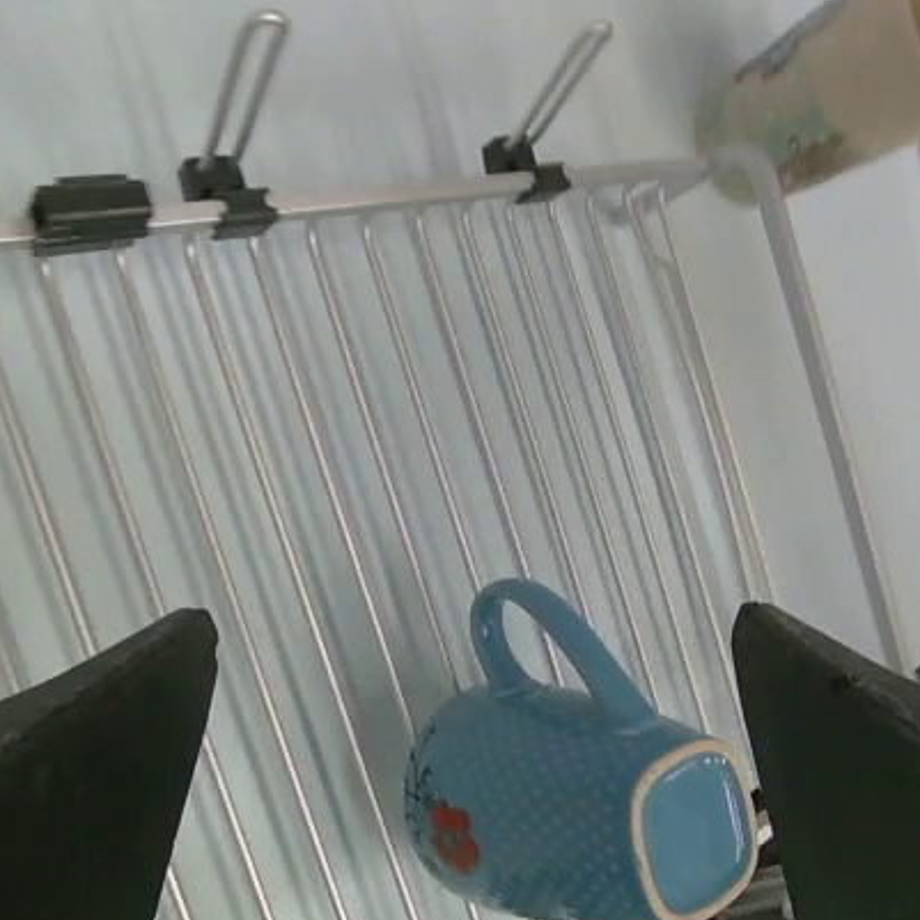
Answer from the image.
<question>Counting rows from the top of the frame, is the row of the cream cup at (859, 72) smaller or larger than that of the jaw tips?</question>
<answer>smaller</answer>
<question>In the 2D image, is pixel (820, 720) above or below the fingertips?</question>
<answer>below</answer>
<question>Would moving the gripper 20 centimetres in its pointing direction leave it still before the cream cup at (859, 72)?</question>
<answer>yes</answer>
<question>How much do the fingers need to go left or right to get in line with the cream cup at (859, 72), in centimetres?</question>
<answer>right by 18.6</answer>
